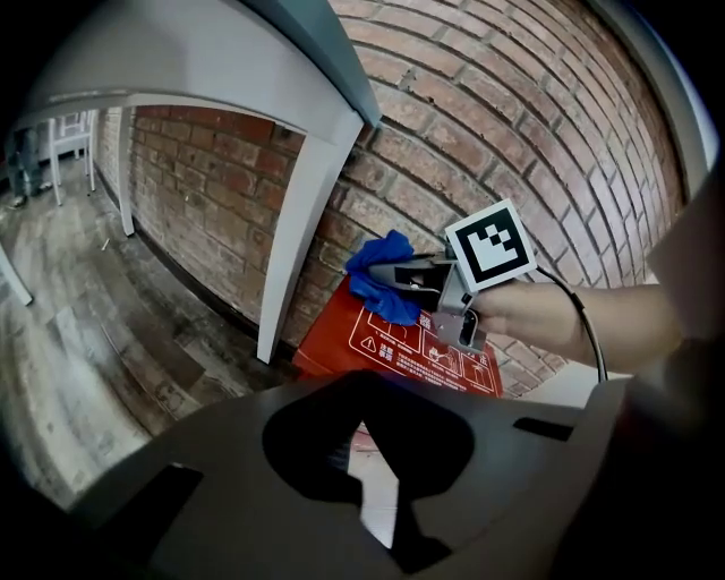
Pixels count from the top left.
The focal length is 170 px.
Calculate the distance from the spot at (225,312) to the spot at (229,306). In centimeters, please. Answer in JSON. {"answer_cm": 2.9}
Which one is deeper in the image, the spot at (229,306) or the spot at (425,351)? Answer in JSON. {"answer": "spot at (229,306)"}
From where this photo was taken, how far away is the spot at (474,205) (centimeters)? Answer in JSON. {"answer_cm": 24.4}
